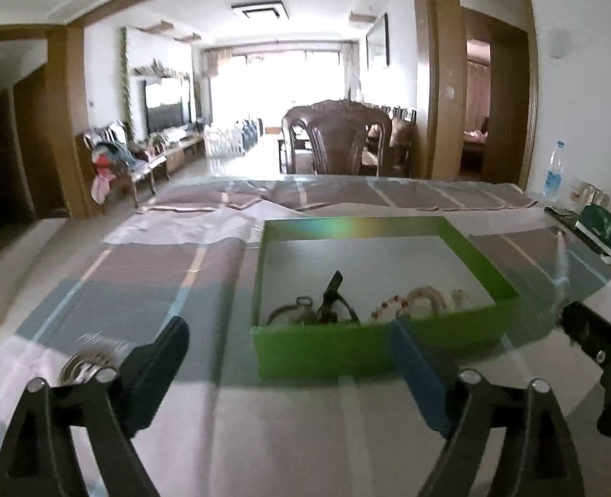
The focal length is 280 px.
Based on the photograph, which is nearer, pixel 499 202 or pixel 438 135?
pixel 499 202

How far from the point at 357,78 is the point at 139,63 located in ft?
13.853

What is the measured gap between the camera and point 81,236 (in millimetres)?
2158

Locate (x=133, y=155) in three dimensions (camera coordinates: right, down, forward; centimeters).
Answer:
(-210.5, -114.5, 283.4)

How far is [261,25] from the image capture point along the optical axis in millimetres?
3786

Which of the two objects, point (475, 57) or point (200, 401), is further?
point (475, 57)

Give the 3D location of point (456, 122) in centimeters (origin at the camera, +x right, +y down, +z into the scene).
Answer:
(131.6, -106.0, 197.2)

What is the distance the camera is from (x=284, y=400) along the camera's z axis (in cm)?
23.0

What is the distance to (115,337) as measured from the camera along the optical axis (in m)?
0.274

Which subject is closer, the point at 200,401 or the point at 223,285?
the point at 200,401

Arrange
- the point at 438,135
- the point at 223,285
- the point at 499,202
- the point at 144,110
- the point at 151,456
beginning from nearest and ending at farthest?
the point at 151,456, the point at 223,285, the point at 499,202, the point at 438,135, the point at 144,110

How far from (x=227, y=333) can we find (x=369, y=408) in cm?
17.4

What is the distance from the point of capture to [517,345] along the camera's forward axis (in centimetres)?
26.0

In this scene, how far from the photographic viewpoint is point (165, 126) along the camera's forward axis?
4.007 m

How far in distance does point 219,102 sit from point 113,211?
3728mm

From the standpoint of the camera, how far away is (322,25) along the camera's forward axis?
392.0 cm

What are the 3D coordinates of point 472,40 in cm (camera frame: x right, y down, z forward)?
(306.9, -364.7, 324.1)

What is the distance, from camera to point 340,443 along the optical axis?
19.1 centimetres

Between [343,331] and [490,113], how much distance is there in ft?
12.425

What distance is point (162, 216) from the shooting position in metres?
0.578

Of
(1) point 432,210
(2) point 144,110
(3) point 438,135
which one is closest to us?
(1) point 432,210

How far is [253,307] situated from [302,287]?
0.132 metres

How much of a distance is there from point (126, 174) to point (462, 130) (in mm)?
3347
